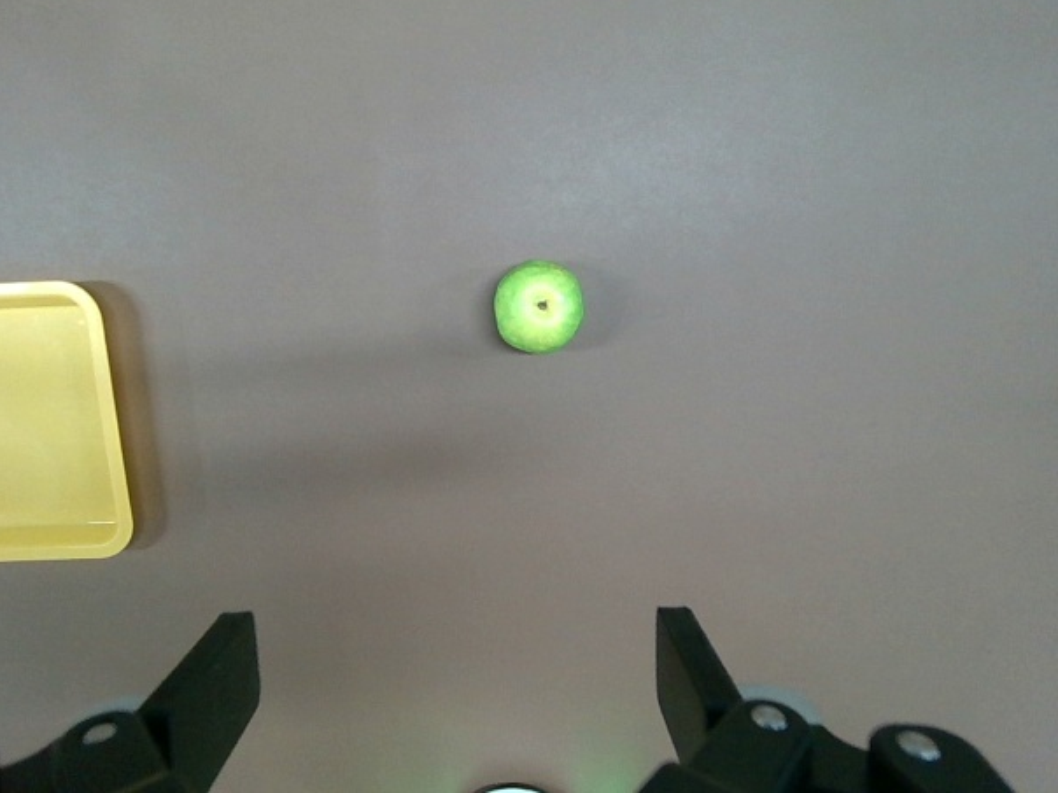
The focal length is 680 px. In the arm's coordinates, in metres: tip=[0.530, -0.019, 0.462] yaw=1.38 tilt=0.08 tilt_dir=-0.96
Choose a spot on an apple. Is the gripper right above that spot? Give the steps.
Apple: at (538, 298)
Spot straight below the gripper: (513, 352)
Gap right in the picture: about 0.022 m
Gap up in the picture: about 0.053 m
Picture right, in the arm's axes = (cos(yaw), sin(yaw)) = (cos(1.38), sin(1.38)) = (0.190, 0.982)
Picture up, in the arm's axes = (-sin(yaw), cos(yaw)) = (-0.982, 0.190)
Move = gap right * picture right + gap up * picture up = 0.022 * (0.190, 0.982) + 0.053 * (-0.982, 0.190) = (-0.048, 0.032) m
Goal = tip + move = (0.530, -0.019) + (-0.048, 0.032) = (0.482, 0.013) m
Distance to move = sqrt((-0.048)^2 + 0.032^2) = 0.058 m
Lined up (within 0.02 m)? 0.058 >= 0.02, so no
